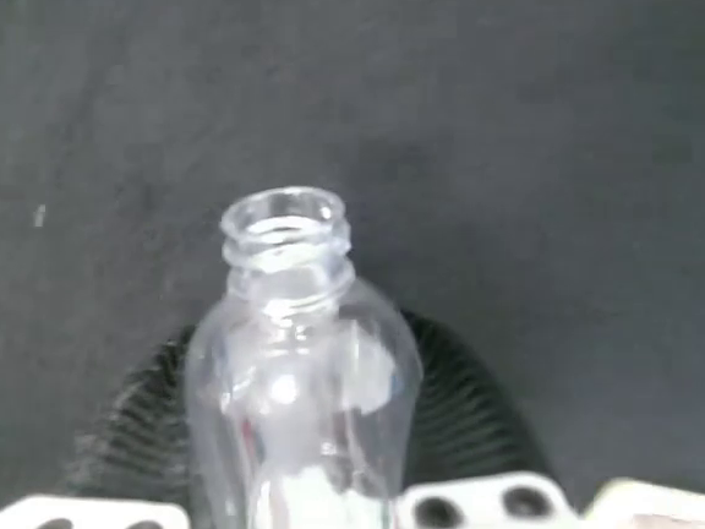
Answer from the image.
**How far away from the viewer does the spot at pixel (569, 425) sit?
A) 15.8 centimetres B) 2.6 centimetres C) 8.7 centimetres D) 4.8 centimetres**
A

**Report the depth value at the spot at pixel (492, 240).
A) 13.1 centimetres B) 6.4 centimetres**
A

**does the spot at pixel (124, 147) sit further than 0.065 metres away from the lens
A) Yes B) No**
A

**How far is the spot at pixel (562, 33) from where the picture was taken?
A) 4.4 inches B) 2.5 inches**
A

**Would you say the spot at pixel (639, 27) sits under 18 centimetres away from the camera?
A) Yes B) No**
A

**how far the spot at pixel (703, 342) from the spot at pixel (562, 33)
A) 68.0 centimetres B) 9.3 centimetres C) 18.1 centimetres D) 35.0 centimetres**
B

